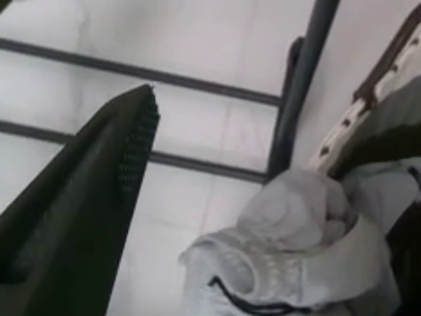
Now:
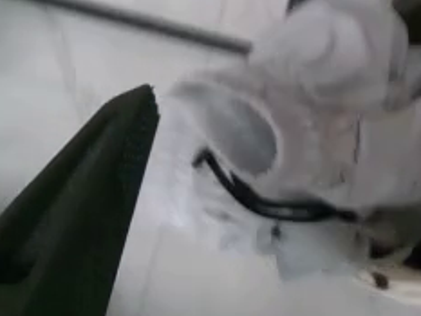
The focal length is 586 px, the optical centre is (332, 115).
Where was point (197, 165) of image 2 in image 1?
[212, 285]
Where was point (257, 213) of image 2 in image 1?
[248, 313]
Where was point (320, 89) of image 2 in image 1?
[281, 240]
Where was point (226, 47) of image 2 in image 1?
[227, 172]
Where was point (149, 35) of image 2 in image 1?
[165, 167]
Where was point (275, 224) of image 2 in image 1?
out of view
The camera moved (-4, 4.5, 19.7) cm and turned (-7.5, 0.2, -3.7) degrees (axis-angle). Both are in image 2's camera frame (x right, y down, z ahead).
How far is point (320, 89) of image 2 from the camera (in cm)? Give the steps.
In image 1: (281, 240)
Lens distortion: small
With the camera's turn undone = (281, 240) rotated by (7.5, -0.2, 3.7) degrees = (275, 158)
Disparity in y = 158 - 89 = 69 px
Pixels from centre = 158 - 115 = 43 px
Depth = (focal length × move down - pixels from centre × move ahead) / disparity = (586 × 4.5 - 43 × 19.7) / 69 = (2637 - 847.1) / 69 = 1789.9 / 69 = 25.9 cm
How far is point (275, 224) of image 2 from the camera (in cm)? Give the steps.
In image 1: out of view, so can't triangulate
Estimated depth ≈ 28.1 cm
